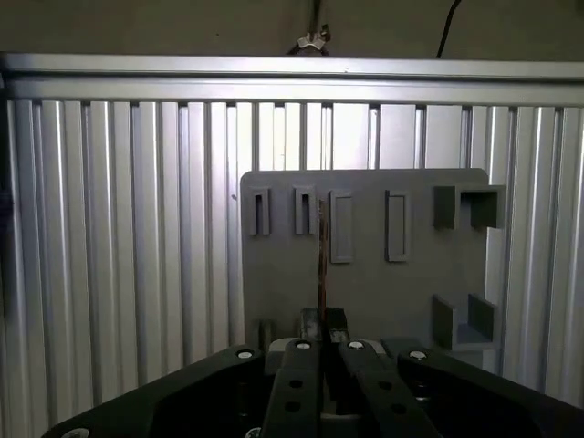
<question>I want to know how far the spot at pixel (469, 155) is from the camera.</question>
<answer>Close to 30.4 centimeters.</answer>
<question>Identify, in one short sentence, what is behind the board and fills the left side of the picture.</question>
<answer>It is a ridged, silvery metal-looking panel.</answer>
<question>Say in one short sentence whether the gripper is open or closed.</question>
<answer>The gripper looks closed or nearly so, with its fingers close together.</answer>
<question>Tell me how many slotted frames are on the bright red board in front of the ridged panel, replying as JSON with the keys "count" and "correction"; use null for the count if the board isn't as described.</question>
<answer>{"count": null, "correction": "The board in front of the ridged panel is grey, not bright red."}</answer>
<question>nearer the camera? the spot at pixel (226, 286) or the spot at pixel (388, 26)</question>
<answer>The spot at pixel (226, 286) is in front.</answer>
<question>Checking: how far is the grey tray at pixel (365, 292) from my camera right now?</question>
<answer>The camera is 30.3 centimeters from the grey tray at pixel (365, 292).</answer>
